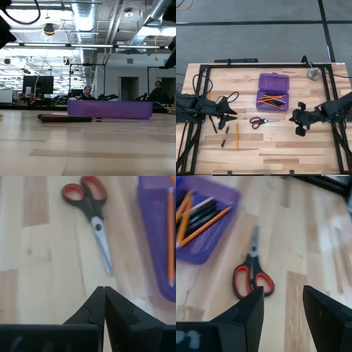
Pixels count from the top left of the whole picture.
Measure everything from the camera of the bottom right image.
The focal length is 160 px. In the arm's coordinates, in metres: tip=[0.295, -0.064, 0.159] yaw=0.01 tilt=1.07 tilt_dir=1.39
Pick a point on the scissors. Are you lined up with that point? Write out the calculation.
Scissors: pixel (253, 273)
Spot straight below the gripper: (242, 347)
Gap right in the image ≈ 0.004 m
Gap up in the image ≈ 0.123 m
Image right, in the arm's axes = (cos(yaw), sin(yaw)) = (cos(0.01), sin(0.01)) = (1.000, 0.010)
Image up, in the arm's axes = (-sin(yaw), cos(yaw)) = (-0.010, 1.000)
Move = gap right * image right + gap up * image up = 0.004 * (1.000, 0.010) + 0.123 * (-0.010, 1.000) = (0.003, 0.123) m
New position = tip + move = (0.295, -0.064) + (0.003, 0.123) = (0.298, 0.059) m
Length of the move = sqrt(0.003^2 + 0.123^2) = 0.123 m
Lined up (within 0.02 m)? 0.123 >= 0.02, so no
